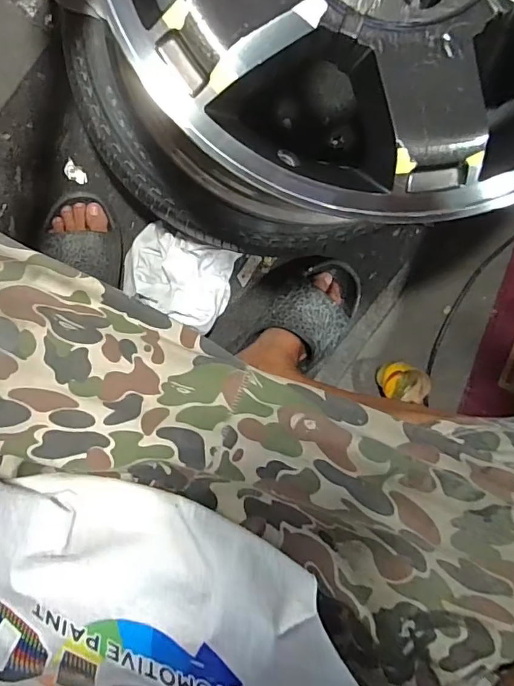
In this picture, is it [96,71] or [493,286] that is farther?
[493,286]

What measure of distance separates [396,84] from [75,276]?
0.901 feet

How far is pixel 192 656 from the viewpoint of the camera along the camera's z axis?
0.333 m

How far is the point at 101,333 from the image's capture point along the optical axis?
365mm

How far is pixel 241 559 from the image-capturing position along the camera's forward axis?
0.383 metres

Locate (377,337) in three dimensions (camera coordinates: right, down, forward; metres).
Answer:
(0.175, -0.016, 0.773)

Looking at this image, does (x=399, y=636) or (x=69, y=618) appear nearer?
(x=69, y=618)

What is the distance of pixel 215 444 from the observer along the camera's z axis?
0.372m

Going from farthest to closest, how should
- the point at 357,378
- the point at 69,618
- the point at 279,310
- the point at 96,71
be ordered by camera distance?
1. the point at 357,378
2. the point at 279,310
3. the point at 96,71
4. the point at 69,618

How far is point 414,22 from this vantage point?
346 millimetres

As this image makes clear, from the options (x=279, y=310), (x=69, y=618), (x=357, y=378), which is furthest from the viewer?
(x=357, y=378)

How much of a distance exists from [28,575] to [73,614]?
36mm

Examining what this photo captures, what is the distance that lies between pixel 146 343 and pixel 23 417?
106 mm

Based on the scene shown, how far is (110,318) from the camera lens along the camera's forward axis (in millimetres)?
366

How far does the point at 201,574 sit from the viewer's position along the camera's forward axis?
1.202 feet

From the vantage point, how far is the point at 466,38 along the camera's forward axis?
0.351 meters

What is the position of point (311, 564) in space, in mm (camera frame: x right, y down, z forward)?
(36, 165, 405)

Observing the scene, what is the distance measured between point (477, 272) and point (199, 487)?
570 millimetres

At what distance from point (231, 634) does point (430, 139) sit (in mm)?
372

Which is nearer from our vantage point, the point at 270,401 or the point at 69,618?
the point at 69,618

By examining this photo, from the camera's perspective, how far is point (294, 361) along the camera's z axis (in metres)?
0.638

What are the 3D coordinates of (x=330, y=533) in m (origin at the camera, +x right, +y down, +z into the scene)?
(0.052, 0.145, 0.411)

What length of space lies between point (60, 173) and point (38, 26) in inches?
7.82
